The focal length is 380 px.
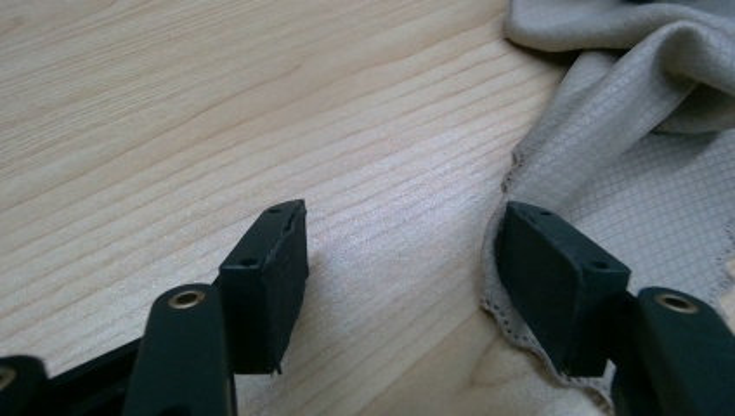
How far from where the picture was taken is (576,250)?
70 millimetres

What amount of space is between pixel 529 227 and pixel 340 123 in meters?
0.08

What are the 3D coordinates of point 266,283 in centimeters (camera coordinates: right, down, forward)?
(-1.8, 1.3, 6.6)

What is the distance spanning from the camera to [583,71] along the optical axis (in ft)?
0.43

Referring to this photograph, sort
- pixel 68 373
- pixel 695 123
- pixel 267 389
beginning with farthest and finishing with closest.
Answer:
pixel 695 123, pixel 267 389, pixel 68 373

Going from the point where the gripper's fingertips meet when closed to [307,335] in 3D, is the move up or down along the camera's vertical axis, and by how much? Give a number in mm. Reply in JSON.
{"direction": "down", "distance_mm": 26}

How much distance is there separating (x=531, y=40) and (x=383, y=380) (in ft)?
0.47

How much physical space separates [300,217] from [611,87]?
0.296 ft

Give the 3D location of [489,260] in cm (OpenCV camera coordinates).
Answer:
(3.3, 1.4, 10.3)

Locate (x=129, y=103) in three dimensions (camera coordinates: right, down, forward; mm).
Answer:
(-91, -40, 143)

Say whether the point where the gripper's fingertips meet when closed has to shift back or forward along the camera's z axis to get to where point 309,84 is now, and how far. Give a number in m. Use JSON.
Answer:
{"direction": "forward", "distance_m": 0.035}

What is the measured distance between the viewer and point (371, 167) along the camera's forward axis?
0.13 m

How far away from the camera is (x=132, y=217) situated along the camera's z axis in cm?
11.7

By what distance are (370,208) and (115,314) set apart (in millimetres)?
77

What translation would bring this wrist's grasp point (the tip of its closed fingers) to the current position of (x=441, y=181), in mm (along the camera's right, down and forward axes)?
(15, -16, 11)

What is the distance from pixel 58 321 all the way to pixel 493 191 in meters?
0.13

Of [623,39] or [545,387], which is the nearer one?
[545,387]

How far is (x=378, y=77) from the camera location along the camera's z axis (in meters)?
0.15

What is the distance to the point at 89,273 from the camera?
0.354 feet

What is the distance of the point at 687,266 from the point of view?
3.76 inches

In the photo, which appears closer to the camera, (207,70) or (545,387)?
(545,387)

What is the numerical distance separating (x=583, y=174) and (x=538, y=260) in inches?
1.57

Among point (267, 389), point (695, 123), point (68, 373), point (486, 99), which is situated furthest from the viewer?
point (486, 99)

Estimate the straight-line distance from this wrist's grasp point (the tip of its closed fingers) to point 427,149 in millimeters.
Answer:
35

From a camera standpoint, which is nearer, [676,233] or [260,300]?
[260,300]

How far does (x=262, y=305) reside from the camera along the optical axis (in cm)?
6.7

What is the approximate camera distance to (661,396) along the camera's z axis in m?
0.05
